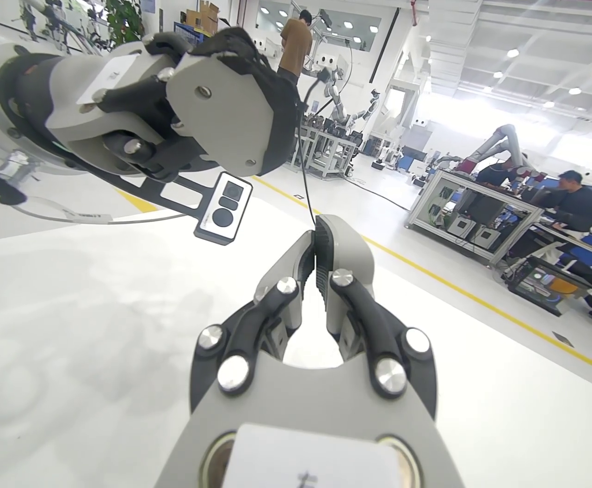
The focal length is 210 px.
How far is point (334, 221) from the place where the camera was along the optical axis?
0.11 m

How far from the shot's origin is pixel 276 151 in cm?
11.8

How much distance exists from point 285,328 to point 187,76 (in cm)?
10.6

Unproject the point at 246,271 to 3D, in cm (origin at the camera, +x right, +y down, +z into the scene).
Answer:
(-12.3, 8.0, 37.8)

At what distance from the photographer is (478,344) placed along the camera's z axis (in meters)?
0.42

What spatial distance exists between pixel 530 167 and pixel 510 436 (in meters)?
3.73

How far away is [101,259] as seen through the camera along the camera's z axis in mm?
302

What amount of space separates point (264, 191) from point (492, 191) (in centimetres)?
290.9

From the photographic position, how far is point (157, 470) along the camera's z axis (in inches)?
6.30

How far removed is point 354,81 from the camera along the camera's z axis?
17.287ft

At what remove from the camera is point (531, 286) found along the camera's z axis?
2253 mm

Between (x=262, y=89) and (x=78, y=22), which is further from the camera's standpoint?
(x=78, y=22)

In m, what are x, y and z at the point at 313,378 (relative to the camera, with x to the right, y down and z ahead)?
(0.000, 0.042, 0.058)

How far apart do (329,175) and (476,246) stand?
2873 millimetres

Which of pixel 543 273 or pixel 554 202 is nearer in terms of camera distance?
pixel 543 273

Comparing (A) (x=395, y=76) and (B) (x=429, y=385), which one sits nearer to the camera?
(B) (x=429, y=385)

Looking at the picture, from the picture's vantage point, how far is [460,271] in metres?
2.35

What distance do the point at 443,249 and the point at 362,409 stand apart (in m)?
3.27

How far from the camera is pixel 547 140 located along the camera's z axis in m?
4.66

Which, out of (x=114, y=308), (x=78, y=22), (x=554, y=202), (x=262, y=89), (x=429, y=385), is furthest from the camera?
(x=78, y=22)

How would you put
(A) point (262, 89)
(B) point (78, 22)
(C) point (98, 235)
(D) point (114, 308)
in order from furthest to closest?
(B) point (78, 22), (C) point (98, 235), (D) point (114, 308), (A) point (262, 89)

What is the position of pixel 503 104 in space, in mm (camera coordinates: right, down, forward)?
(4720, -3087, 5145)

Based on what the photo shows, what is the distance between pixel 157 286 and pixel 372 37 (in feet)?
23.82
